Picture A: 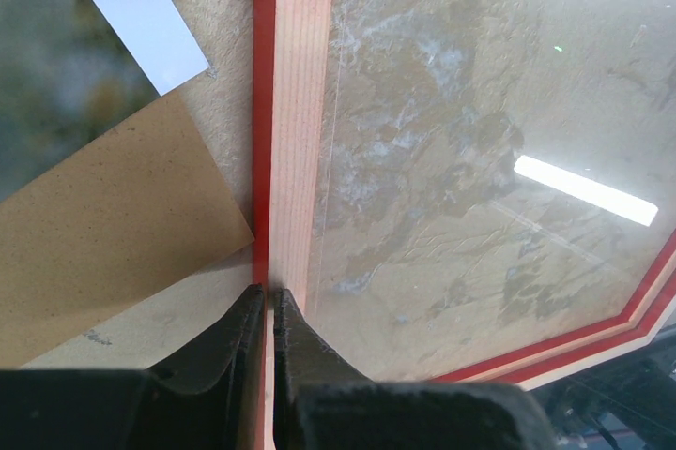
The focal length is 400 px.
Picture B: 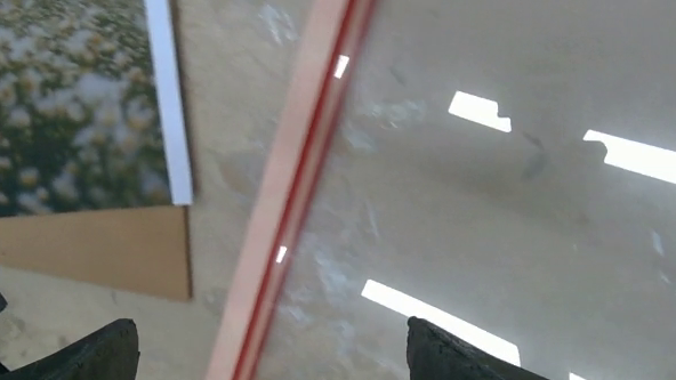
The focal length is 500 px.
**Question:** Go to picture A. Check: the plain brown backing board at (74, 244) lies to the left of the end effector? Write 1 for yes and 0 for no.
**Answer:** 1

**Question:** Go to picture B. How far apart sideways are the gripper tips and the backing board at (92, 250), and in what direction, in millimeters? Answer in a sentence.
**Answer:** With respect to the gripper tips, the lateral displacement of the backing board at (92, 250) is 125 millimeters to the left.

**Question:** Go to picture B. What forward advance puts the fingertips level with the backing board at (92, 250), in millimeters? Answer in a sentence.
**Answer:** The axial distance from the jaws to the backing board at (92, 250) is 148 millimeters.

